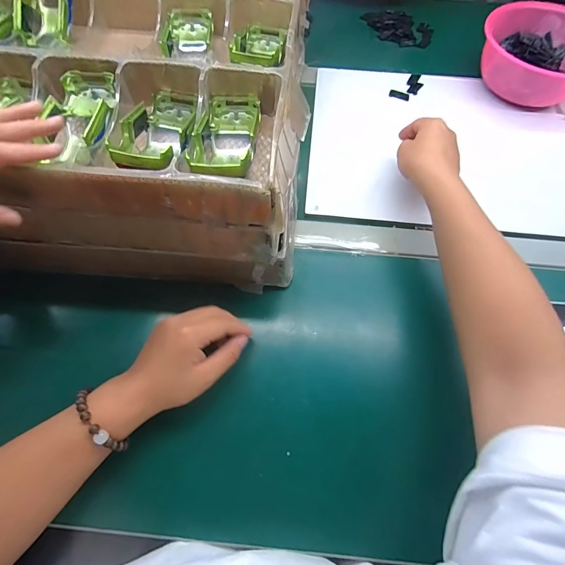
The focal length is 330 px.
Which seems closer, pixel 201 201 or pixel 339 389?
pixel 201 201

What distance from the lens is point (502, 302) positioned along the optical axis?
0.877ft

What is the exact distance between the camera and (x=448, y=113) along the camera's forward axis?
53.5 cm

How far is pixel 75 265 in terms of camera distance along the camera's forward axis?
0.409 m

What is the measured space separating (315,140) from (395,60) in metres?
0.279

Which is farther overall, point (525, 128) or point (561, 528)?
point (525, 128)

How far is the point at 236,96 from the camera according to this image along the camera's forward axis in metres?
0.342

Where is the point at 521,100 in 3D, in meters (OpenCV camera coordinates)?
(0.372, -0.283, 0.508)

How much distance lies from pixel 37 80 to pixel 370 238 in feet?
1.287

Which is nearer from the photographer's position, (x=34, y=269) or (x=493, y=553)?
(x=493, y=553)

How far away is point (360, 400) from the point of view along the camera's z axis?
42.2cm

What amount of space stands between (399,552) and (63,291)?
1.648 ft

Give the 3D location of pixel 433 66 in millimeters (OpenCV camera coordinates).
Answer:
(277, -396, 599)

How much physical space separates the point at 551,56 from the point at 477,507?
0.677m

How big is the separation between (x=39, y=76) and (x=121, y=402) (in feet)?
1.060

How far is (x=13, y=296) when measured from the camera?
40.1cm

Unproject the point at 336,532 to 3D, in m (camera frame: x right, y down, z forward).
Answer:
(0.063, 0.291, 0.380)

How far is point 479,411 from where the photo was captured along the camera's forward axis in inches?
9.97

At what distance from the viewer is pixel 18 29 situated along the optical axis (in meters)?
0.365

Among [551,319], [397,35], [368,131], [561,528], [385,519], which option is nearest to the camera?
[561,528]

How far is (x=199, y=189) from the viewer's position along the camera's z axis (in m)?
0.258

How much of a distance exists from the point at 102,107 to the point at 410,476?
50.4 cm

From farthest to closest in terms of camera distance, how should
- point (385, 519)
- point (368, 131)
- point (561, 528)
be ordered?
point (368, 131)
point (385, 519)
point (561, 528)
